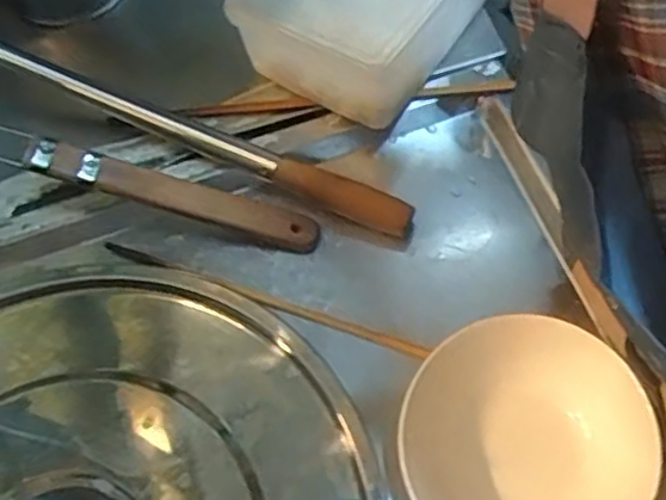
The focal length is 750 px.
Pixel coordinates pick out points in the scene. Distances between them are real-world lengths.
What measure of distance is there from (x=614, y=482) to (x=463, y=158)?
0.278m

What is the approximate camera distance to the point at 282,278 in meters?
0.569

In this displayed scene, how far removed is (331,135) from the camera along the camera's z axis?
2.010 ft

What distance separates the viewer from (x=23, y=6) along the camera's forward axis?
0.646 m

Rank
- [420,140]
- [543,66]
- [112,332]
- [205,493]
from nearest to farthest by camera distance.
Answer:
[543,66] → [205,493] → [112,332] → [420,140]

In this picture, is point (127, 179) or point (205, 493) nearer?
point (205, 493)

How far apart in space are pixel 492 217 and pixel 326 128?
0.153 meters

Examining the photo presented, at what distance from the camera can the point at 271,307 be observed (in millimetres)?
557

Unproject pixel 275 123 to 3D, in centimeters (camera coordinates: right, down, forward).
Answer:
(-4.6, -10.3, 61.6)

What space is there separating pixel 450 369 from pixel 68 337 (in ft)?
0.867

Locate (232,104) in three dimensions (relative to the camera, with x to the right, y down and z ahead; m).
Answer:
(-0.081, -0.119, 0.621)

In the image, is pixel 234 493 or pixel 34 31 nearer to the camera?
pixel 234 493

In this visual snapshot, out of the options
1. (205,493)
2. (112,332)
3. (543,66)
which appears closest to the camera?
(543,66)

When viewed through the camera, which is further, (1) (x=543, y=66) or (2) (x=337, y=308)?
(2) (x=337, y=308)

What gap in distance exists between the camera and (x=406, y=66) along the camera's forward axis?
1.817ft

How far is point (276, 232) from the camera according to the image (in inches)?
22.27

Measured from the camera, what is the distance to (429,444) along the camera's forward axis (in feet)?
1.555

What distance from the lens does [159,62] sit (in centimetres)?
76.0

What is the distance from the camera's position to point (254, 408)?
20.51 inches

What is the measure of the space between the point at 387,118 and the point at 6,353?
31.7cm

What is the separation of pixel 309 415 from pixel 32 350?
0.195 metres

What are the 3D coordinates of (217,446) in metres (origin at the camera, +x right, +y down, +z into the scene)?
(-0.074, 0.128, 0.512)

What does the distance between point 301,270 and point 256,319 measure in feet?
0.165
